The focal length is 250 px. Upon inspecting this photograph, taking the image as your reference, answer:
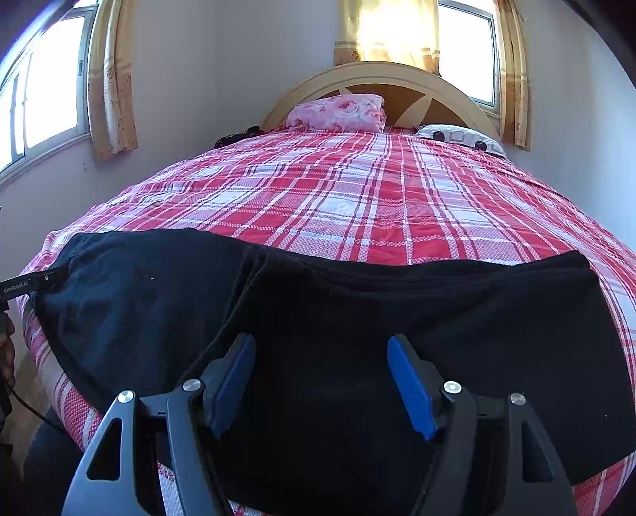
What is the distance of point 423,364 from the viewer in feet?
0.279

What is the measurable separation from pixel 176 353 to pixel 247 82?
2174 millimetres

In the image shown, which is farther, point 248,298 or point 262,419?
point 248,298

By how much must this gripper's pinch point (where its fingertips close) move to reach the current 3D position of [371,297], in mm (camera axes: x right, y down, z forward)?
(27, -23, 3)

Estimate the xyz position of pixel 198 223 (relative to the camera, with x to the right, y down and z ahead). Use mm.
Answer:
(-142, -59, 259)

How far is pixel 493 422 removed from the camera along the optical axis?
52 mm

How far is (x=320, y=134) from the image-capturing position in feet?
3.293

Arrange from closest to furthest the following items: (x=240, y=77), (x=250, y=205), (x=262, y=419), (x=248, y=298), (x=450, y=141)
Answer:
(x=262, y=419) → (x=248, y=298) → (x=250, y=205) → (x=450, y=141) → (x=240, y=77)

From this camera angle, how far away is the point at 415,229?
0.227 m

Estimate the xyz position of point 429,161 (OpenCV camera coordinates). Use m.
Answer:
(0.295, -0.299, 0.561)

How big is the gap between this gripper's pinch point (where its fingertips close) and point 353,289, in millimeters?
33

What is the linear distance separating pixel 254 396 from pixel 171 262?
0.117 meters

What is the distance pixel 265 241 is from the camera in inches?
8.65

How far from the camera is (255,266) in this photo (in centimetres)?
14.2

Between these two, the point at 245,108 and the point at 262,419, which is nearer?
the point at 262,419

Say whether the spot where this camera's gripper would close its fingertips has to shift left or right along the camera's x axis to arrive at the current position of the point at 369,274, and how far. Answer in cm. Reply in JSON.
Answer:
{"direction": "right", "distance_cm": 3.0}

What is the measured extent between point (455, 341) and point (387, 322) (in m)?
0.039

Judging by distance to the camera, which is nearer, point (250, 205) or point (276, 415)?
point (276, 415)

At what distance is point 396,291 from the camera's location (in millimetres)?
136

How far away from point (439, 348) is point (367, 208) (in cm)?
20.7

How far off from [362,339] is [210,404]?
0.081 m

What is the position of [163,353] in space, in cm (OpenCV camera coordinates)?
(-8.6, 4.5, 11.0)

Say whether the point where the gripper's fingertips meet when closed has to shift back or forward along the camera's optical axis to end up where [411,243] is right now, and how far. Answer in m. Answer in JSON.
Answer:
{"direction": "forward", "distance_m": 0.077}

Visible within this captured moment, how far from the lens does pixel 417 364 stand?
8.5cm

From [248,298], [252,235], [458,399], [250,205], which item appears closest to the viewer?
[458,399]

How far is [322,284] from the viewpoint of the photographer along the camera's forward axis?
0.136 metres

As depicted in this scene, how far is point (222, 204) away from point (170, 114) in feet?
5.445
